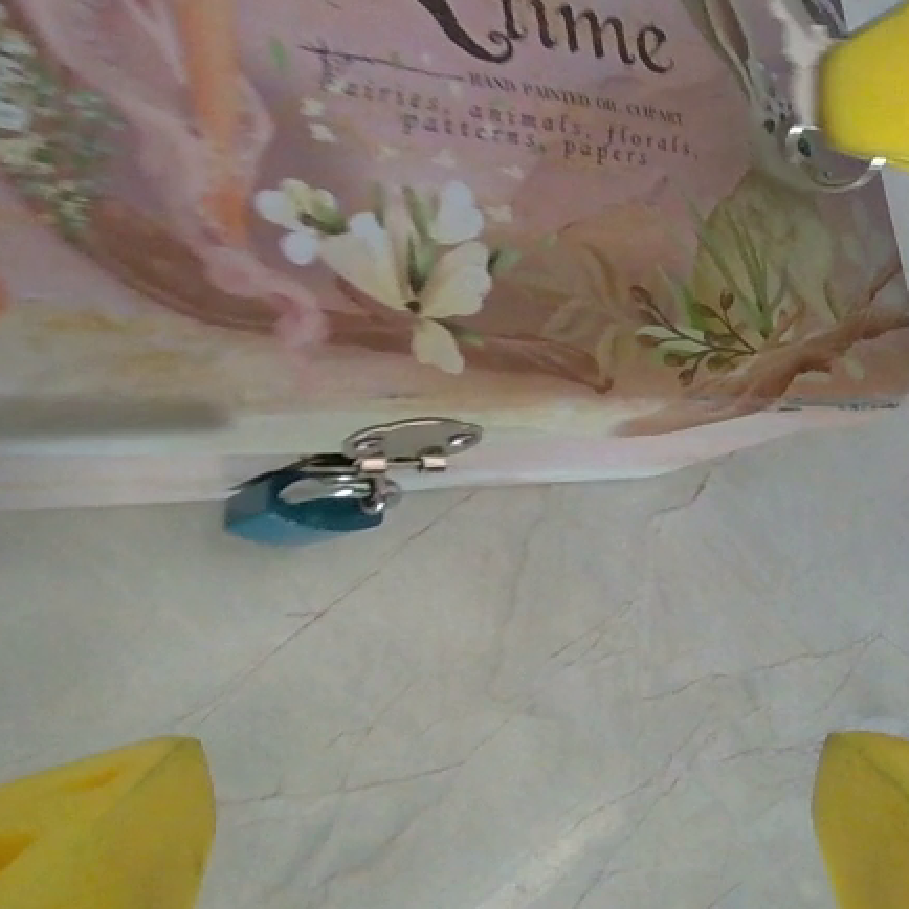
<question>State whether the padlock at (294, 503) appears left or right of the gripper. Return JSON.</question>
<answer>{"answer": "left"}</answer>
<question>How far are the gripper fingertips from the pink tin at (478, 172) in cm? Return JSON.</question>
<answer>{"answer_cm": 9.3}</answer>
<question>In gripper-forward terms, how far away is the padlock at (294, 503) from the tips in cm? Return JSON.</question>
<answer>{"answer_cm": 5.9}</answer>
